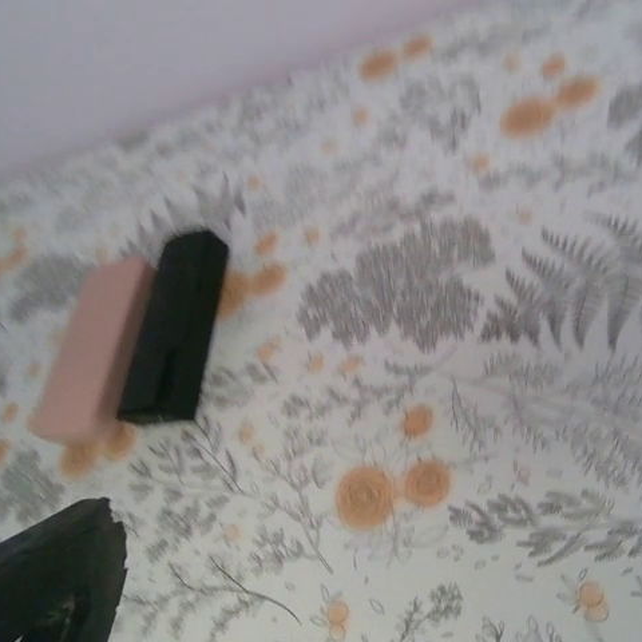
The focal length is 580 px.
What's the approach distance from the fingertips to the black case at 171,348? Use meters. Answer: 0.305 m forward.
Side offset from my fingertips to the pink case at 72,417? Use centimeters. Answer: 24.9 cm to the left, more or less.
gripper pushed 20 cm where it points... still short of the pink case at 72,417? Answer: Yes
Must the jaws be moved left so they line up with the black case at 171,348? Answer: Yes
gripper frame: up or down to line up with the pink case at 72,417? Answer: In the tool frame, the vertical direction toward the pink case at 72,417 is down.
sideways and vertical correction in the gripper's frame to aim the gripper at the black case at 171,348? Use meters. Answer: It's 0.170 m to the left and 0.128 m down in the gripper's frame.
